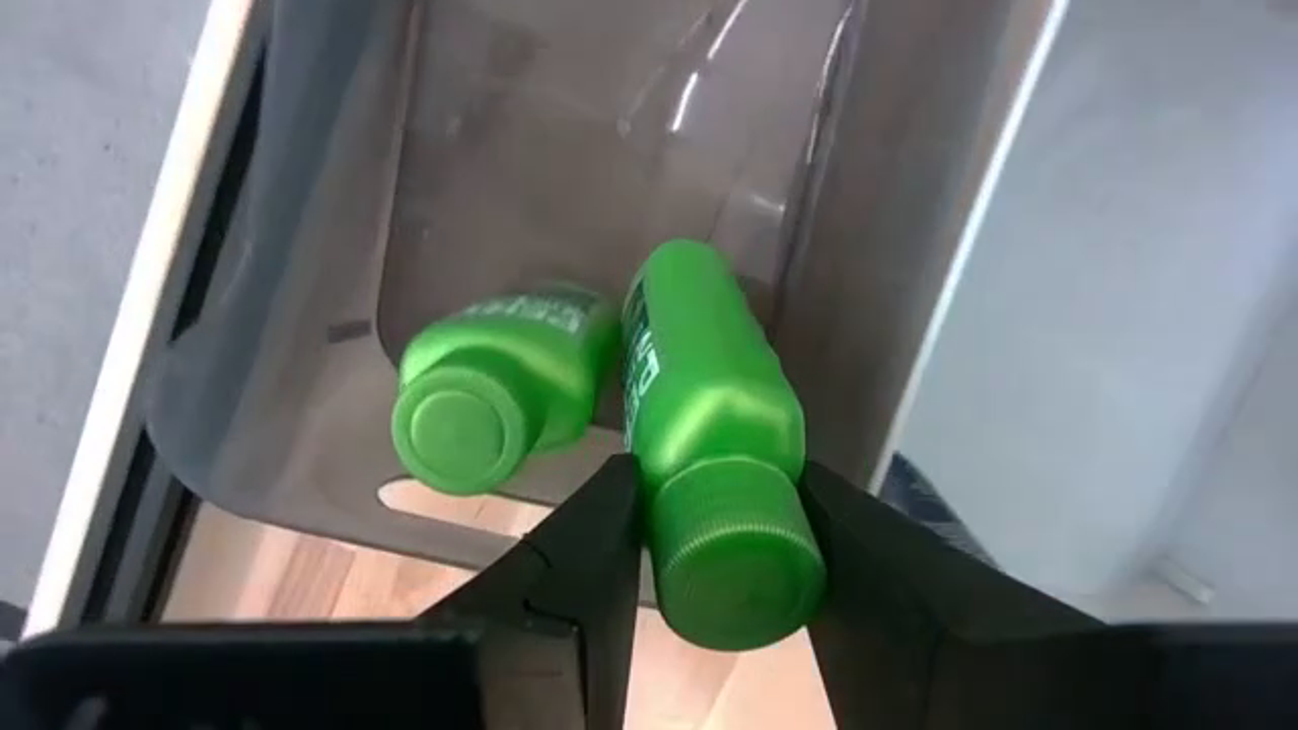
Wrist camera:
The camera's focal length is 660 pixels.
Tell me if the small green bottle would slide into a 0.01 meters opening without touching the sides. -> Nope
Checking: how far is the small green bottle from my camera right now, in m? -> 0.097 meters
